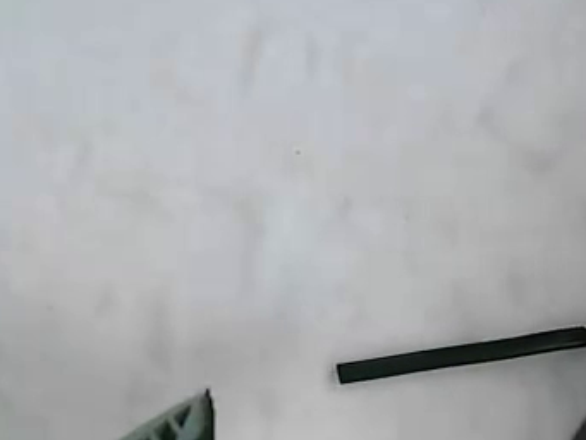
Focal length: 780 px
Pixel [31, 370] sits 168 millimeters from the camera.
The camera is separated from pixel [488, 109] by 185 millimeters.
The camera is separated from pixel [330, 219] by 178 millimeters.
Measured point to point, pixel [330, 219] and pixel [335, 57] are 38 millimeters apart.
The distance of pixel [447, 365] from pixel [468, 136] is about 52 millimeters.
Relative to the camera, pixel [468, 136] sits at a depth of 184 millimeters.
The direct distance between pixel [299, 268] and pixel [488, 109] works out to 57 millimeters.
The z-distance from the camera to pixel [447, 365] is 173 millimeters.
